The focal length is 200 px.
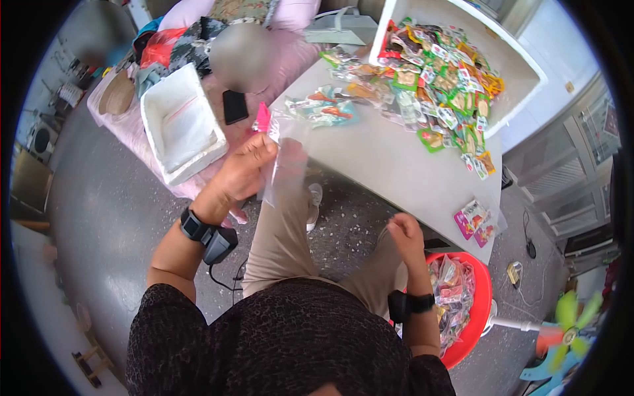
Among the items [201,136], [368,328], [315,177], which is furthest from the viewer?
[315,177]

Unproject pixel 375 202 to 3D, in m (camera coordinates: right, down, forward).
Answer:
(0.272, 0.018, 0.946)

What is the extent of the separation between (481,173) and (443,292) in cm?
56.1

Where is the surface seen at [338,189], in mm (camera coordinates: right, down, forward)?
(93, -40, 948)

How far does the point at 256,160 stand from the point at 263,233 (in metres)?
0.266

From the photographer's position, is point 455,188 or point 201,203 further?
point 455,188

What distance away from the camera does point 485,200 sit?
1.569 ft

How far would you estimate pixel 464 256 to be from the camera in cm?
76.3

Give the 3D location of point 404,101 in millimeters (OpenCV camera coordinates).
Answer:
(252, -284, 507)

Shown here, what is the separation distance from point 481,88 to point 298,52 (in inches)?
28.17

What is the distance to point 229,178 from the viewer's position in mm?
234

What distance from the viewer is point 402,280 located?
43.1 cm

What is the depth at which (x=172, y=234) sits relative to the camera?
24.2 cm

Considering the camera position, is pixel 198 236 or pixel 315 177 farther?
pixel 315 177

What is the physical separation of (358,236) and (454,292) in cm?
55.9

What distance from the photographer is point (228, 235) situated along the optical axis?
0.850 ft

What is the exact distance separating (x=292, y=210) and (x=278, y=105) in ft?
0.949

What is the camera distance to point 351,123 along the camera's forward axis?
501 mm

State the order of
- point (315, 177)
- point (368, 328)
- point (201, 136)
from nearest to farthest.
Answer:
point (368, 328) → point (201, 136) → point (315, 177)

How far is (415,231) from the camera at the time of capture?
352 mm

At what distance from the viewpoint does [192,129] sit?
0.484 metres

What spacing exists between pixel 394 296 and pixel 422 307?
65mm

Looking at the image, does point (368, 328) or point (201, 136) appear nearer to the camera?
point (368, 328)
